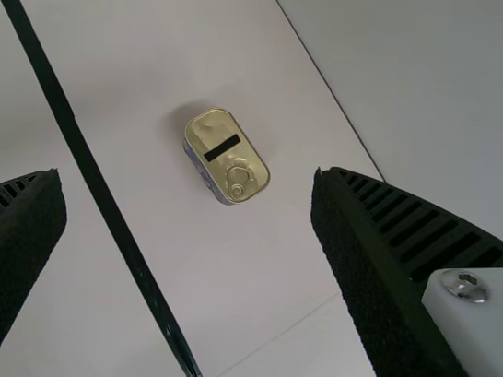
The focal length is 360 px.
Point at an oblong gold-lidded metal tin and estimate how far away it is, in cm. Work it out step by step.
Pixel: (227, 158)
Opposite edges: (197, 116), (251, 197)
Span in pixels = sqrt((251 - 197)^2 + (197 - 116)^2) = 97 px
True span ≈ 10.0 cm
Depth = focal length * true span / span in pixels = 360 * 10.0 / 97 = 37.1 cm
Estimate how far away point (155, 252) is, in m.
0.382
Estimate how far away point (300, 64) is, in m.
0.472
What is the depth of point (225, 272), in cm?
39.1
